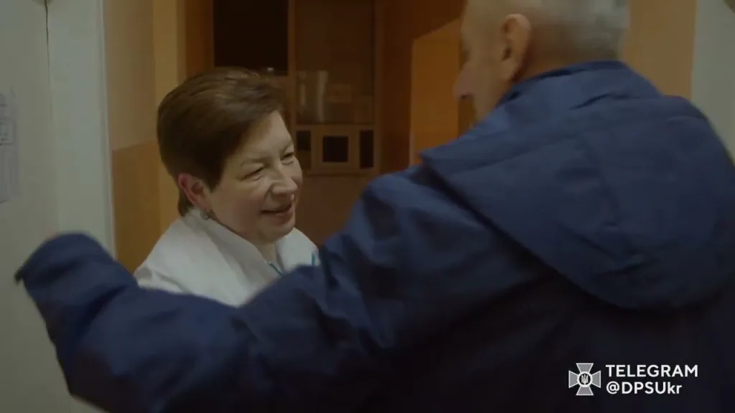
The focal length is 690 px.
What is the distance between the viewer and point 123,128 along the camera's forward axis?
156 centimetres

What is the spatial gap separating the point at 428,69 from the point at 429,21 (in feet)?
0.86

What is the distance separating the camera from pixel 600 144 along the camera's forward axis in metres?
0.55

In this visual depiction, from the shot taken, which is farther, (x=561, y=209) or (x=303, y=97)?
(x=303, y=97)

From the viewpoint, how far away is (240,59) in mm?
3521

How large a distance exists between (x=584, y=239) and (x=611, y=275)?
0.12 feet

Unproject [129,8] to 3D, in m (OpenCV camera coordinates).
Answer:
(-0.56, -0.47, 1.63)

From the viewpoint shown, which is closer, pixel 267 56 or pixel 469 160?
pixel 469 160

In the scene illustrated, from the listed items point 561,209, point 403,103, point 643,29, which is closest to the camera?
point 561,209

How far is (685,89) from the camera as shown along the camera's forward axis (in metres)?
1.39

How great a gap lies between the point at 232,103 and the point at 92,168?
1.49 feet

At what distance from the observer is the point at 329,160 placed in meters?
3.76

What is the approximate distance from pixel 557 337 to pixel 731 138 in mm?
1024

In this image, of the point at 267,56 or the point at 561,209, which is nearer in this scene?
the point at 561,209

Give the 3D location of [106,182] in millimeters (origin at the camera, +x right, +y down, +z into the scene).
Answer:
(-508, -47, 1350)

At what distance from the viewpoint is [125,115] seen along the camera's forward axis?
1.57m

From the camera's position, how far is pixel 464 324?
1.83 ft

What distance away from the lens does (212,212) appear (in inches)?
42.6

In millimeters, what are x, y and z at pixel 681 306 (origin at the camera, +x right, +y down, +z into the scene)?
(254, 81, 560)

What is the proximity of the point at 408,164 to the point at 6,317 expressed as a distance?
2.44 m

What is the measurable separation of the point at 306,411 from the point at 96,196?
36.8 inches

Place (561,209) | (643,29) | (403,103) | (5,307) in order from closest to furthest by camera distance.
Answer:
1. (561,209)
2. (5,307)
3. (643,29)
4. (403,103)

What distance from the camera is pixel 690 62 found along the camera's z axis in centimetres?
138
